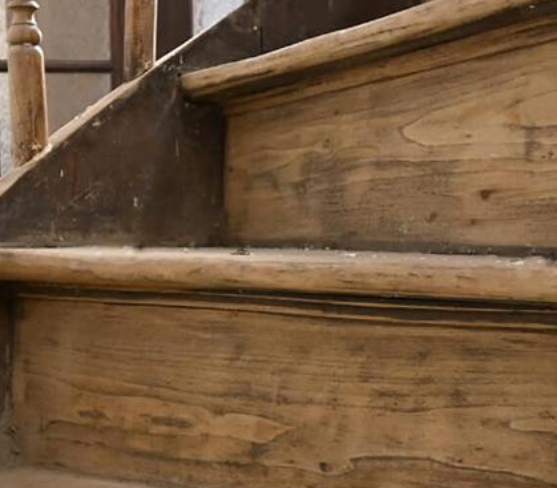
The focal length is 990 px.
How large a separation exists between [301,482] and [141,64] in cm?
67

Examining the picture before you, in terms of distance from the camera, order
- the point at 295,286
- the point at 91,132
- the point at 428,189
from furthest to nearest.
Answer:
the point at 91,132 > the point at 428,189 > the point at 295,286

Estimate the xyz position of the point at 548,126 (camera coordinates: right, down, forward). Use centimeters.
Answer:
(23, -10, 88)

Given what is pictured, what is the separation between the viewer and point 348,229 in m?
1.12

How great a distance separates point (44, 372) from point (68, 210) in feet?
0.69

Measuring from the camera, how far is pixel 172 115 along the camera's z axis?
130 cm

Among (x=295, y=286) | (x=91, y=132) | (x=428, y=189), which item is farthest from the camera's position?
(x=91, y=132)

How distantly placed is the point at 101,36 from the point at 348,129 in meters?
1.54

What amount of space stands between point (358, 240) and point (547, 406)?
374mm

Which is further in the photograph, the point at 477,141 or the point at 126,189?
the point at 126,189

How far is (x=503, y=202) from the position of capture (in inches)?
36.2

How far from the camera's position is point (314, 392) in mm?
884

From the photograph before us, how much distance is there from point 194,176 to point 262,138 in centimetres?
11

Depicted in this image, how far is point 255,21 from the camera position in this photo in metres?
1.41

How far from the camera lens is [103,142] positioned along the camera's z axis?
48.4 inches

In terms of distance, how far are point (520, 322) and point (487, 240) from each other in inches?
6.5

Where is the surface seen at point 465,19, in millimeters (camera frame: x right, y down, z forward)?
(167, -198, 907)

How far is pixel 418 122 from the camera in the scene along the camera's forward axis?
1.03 meters

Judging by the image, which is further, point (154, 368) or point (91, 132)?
point (91, 132)

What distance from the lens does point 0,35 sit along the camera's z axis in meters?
2.52

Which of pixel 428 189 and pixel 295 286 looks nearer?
pixel 295 286

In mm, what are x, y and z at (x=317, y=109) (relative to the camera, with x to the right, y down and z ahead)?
(45, -155, 1183)

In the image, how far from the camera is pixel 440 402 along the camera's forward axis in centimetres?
82
